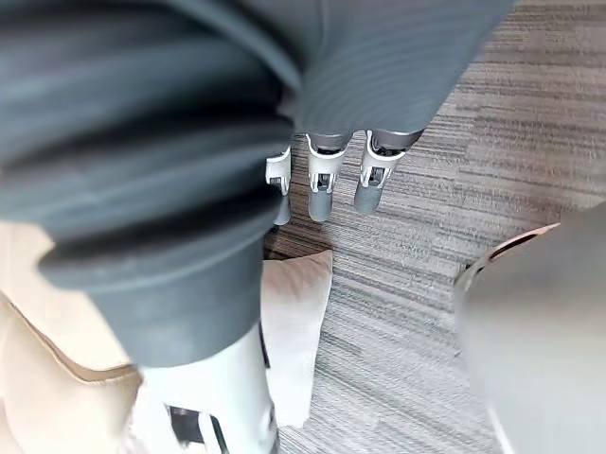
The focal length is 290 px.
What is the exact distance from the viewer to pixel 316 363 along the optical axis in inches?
25.40

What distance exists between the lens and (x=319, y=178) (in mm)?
165

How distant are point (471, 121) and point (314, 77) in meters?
0.540

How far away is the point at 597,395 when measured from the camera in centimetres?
12.2

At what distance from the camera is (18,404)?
1.659ft

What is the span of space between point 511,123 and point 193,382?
0.589 metres

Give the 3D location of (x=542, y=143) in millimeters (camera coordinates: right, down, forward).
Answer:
(387, -151, 446)

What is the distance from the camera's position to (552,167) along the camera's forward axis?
44.1 cm

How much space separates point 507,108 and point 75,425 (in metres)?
0.868

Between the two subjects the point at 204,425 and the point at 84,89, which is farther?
the point at 204,425

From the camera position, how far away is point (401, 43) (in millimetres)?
63

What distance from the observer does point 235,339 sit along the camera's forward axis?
0.069 m

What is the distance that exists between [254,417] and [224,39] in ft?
0.276

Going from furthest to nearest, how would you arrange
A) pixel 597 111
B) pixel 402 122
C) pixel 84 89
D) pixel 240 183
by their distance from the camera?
pixel 597 111 → pixel 402 122 → pixel 240 183 → pixel 84 89

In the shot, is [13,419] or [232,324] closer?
[232,324]

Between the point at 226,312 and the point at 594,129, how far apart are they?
608 mm

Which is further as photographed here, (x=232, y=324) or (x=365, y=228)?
(x=365, y=228)

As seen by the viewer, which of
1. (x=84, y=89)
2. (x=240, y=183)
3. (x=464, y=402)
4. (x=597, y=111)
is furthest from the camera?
(x=464, y=402)

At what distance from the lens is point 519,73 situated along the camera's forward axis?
456 millimetres

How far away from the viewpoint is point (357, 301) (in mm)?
594

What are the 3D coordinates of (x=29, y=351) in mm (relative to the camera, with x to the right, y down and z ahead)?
(-458, 193, 485)

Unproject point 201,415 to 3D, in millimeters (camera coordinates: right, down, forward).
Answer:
(-22, 42, 68)

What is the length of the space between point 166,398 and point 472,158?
565 millimetres
